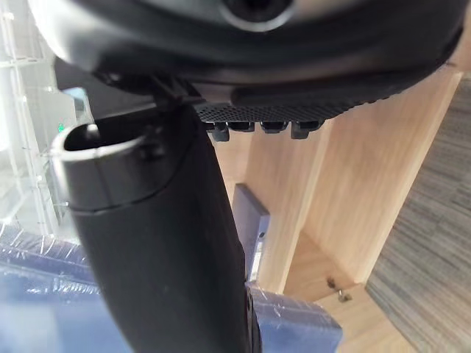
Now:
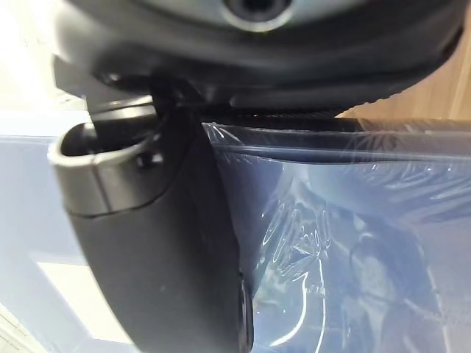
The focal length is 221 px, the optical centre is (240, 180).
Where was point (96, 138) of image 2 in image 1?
on the gripper
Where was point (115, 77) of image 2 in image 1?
on the gripper
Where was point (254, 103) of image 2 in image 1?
on the gripper
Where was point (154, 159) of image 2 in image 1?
moved
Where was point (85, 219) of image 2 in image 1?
on the gripper
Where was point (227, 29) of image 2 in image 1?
on the gripper
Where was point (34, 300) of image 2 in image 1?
out of view
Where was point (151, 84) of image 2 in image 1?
on the gripper
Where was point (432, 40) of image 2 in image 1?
on the gripper
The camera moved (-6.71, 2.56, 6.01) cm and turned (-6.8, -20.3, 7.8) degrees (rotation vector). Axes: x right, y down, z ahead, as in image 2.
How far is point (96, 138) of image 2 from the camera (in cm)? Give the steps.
In image 1: it moves with the camera, so can't triangulate
Estimated depth ≈ 4.8 cm
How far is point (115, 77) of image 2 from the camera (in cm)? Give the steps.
In image 1: it moves with the camera, so can't triangulate
Estimated depth ≈ 4.4 cm
